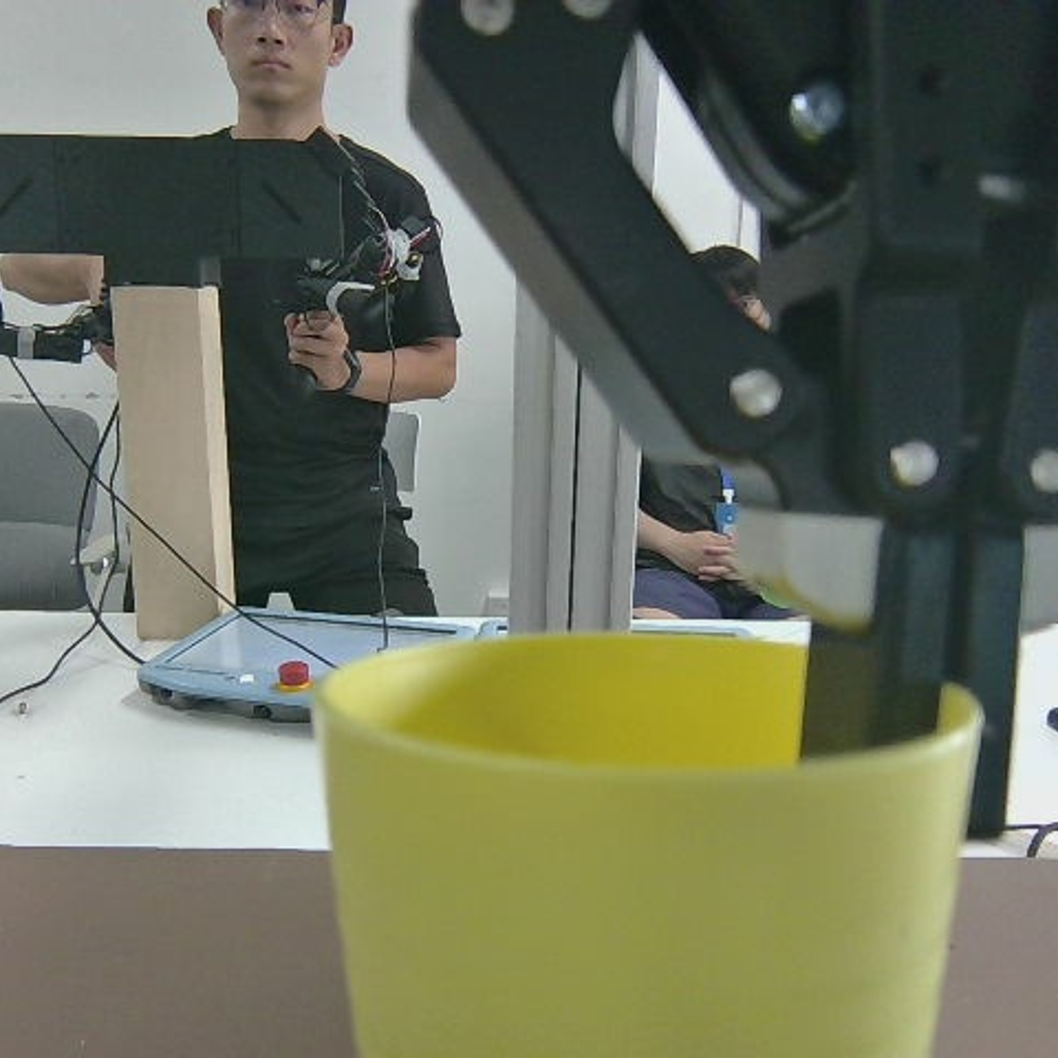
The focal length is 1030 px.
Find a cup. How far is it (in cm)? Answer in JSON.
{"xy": [596, 858], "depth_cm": 10.9}
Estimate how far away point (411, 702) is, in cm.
16.7
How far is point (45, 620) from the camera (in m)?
1.252
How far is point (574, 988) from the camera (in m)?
0.111
